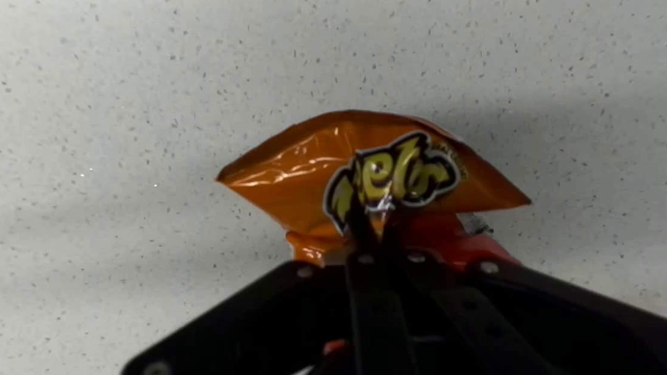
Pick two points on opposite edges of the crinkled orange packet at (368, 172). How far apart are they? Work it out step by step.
True span ~ 4.1 cm
Opposite edges: (355, 110), (381, 228)
Span in the image = sqrt((381 - 355)**2 + (228 - 110)**2) = 121 px
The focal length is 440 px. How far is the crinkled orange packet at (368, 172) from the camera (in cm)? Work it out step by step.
Distance from the camera = focal length * true span / span in the image = 440 * 4.1 / 121 = 14.9 cm
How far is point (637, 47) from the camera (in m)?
0.27
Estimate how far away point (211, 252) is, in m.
0.30
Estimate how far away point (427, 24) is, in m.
0.26
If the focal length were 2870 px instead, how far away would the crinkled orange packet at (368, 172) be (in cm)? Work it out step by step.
Distance from the camera = focal length * true span / span in the image = 2870 * 4.1 / 121 = 97.2 cm
